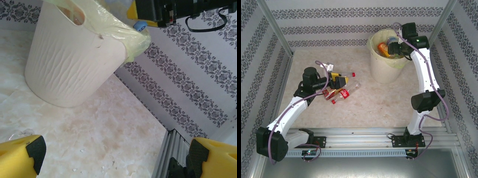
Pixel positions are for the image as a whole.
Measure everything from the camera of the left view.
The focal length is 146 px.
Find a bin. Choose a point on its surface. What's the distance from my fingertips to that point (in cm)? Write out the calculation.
Where the fingertips would meet: pixel (117, 143), depth ≈ 9.4 cm
Bin: pixel (70, 59), depth ≈ 31.6 cm
Ahead = object depth − fingertip depth = 31.6 − 9.4 = 22.2 cm
Right of the fingertips ≈ -9.9 cm
Down from the fingertips ≈ -10.0 cm
Straight-line distance = √(ahead² + right² + down²) = √(22.2² + (-9.9)² + (-10.0)²) = 26.3 cm
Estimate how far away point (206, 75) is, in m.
0.650
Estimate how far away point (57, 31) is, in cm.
28.9
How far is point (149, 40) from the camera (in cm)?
33.6
